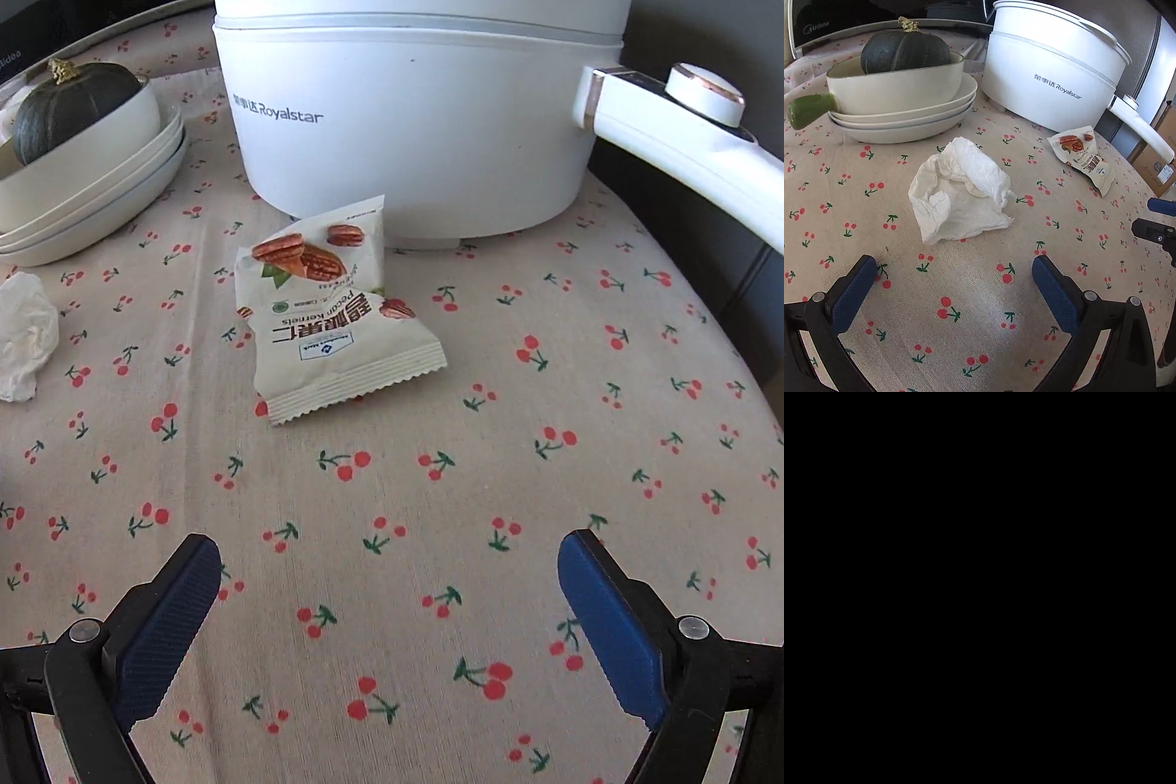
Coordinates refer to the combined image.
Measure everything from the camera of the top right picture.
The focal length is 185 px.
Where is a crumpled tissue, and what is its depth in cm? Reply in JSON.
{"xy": [961, 193], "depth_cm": 13.8}
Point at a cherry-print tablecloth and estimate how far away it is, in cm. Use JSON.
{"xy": [810, 217], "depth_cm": 11.7}
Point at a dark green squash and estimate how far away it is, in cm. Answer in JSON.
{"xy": [904, 52], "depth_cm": 12.0}
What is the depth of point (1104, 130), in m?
0.35
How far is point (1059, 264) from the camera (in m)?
0.12
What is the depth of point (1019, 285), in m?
0.11
